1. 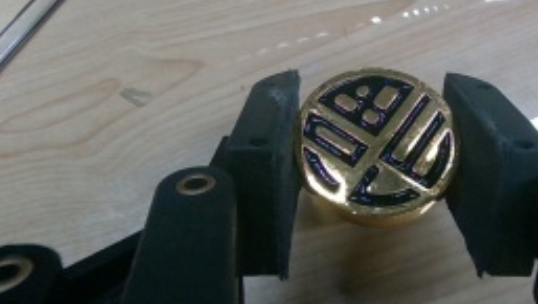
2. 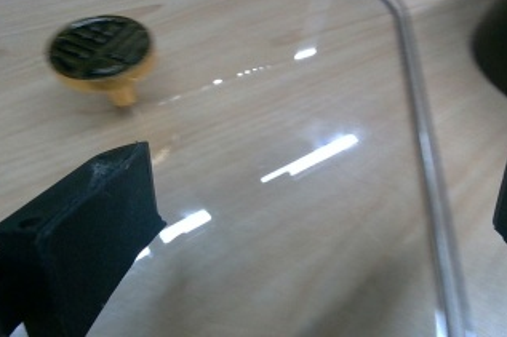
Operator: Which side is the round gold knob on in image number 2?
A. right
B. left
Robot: B
